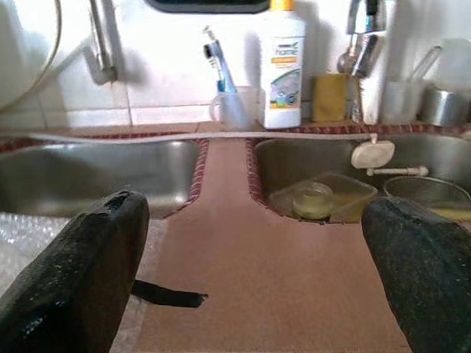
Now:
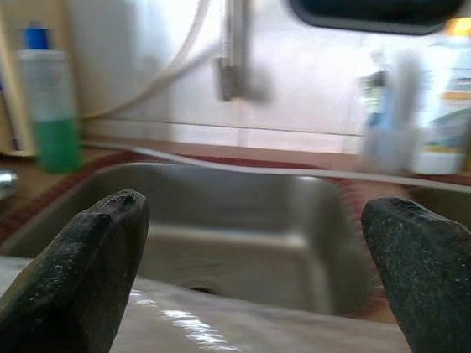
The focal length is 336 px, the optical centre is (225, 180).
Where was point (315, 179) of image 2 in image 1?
[181, 142]
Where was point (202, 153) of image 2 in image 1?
[92, 133]
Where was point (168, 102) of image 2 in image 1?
[58, 92]
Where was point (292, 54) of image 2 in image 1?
[156, 39]
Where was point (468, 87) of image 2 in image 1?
[289, 52]
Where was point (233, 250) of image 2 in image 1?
hidden
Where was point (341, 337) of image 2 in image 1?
hidden
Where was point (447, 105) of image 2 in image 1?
[275, 68]
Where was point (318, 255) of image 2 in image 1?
hidden
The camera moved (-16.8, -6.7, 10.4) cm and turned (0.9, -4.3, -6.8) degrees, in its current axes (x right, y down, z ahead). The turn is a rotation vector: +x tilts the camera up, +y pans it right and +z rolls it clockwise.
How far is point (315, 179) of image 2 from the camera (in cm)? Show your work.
In image 1: (181, 142)
Lens distortion: small
Corrected for the turn = (181, 142) rotated by (-0.9, 4.3, 6.8) degrees = (211, 144)
Disparity in x = 211 - 315 = -104 px
Pixels from centre = 211 - 225 = -14 px
Depth = (focal length * move right - pixels from centre * move ahead) / disparity = (336 * (-16.8) - (-14) * 10.4) / (-104) = (-5644.8 - (-145.6)) / (-104) = -5499.2 / (-104) = 52.9 cm
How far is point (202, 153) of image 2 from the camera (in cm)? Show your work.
In image 1: (92, 133)
Lens distortion: small
Corrected for the turn = (92, 133) rotated by (-0.9, 4.3, 6.8) degrees = (127, 126)
Disparity in x = 127 - 202 = -75 px
Pixels from centre = 127 - 225 = -98 px
Depth = (focal length * move right - pixels from centre * move ahead) / disparity = (336 * (-16.8) - (-98) * 10.4) / (-75) = (-5644.8 - (-1019.2)) / (-75) = -4625.6 / (-75) = 61.7 cm
